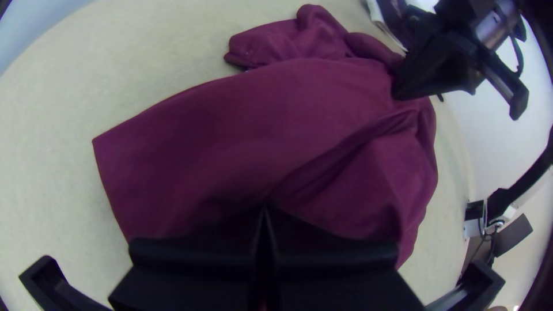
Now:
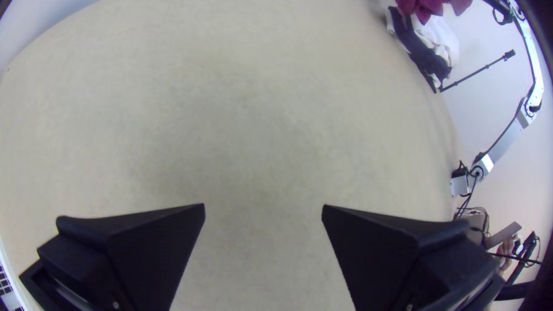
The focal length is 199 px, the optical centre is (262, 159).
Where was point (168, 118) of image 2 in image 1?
out of view
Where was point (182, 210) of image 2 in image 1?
on the gripper
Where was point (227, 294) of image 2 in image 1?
out of view
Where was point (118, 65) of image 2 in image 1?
out of view
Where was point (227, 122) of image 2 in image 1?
out of view
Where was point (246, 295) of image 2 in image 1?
out of view
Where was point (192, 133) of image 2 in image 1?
out of view
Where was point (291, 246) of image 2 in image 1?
out of view
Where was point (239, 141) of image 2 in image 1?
out of view
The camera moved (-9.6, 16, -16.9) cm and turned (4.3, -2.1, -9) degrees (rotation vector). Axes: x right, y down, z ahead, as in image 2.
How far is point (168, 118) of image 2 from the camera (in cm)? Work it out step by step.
Match in image 1: out of view, so can't triangulate
Depth by eye ~ 18.1 cm
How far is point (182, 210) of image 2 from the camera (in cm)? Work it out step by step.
Match in image 1: it moves with the camera, so can't triangulate
Depth by eye ~ 8.0 cm
